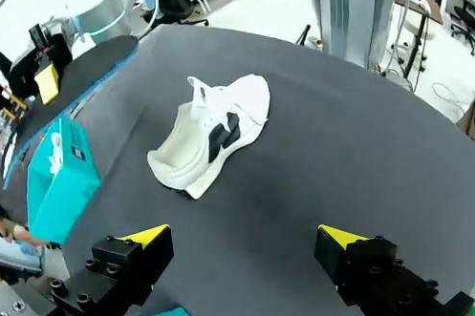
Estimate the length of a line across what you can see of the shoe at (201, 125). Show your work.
Real size ≈ 13.7 cm
Endpoints: (177, 112), (242, 147)
Size in the image = sqrt((242 - 177)^2 + (147 - 112)^2) = 74 px
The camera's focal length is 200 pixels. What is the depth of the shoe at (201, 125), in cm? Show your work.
Distance from the camera = focal length * real size / size in the image = 200 * 13.7 / 74 = 37.0 cm
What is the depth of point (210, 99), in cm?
30.8
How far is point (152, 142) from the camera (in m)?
0.471
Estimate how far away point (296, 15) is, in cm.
188.4
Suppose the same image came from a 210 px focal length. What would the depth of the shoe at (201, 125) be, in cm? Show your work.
Distance from the camera = focal length * real size / size in the image = 210 * 13.7 / 74 = 38.9 cm
